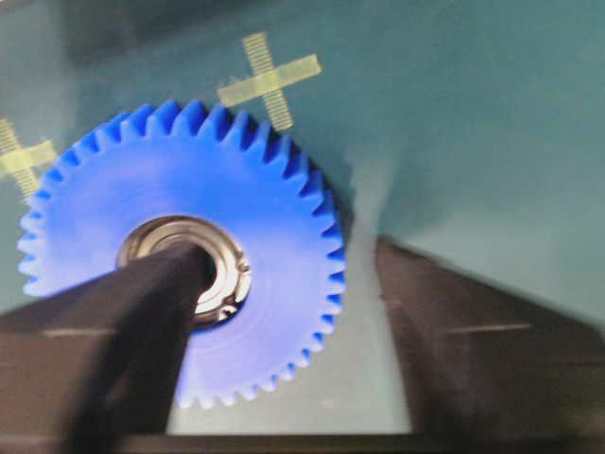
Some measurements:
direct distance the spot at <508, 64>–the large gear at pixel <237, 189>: 3.0 inches
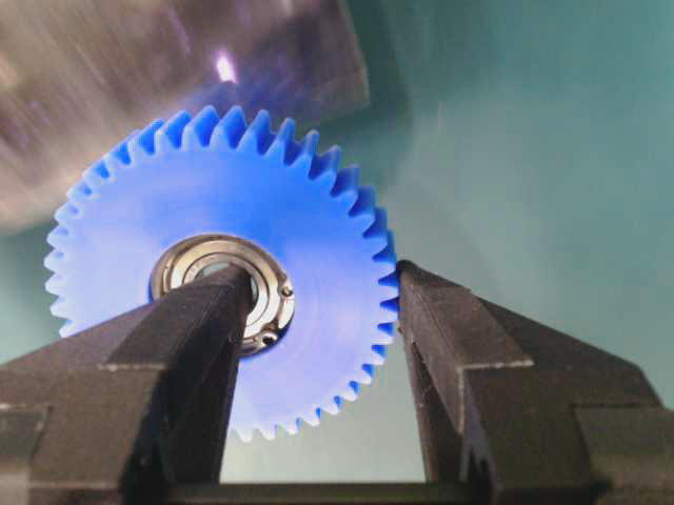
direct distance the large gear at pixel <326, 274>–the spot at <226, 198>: 1.1 inches
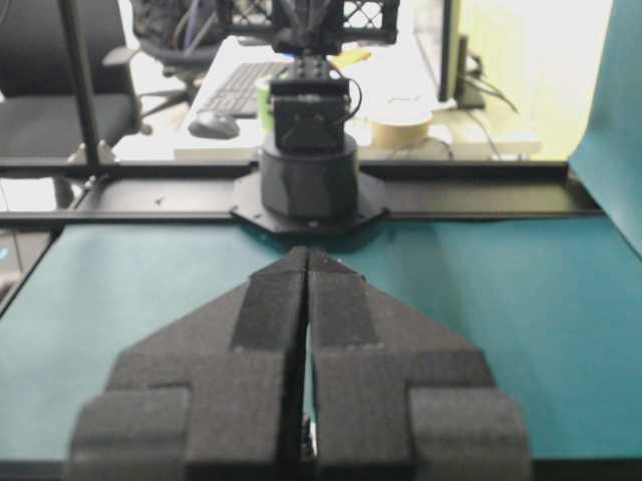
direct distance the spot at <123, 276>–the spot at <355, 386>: 22.7 inches
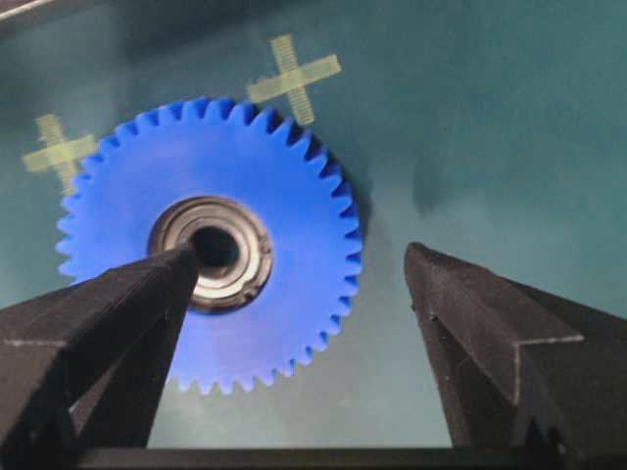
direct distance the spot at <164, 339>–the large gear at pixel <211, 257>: 2.2 inches
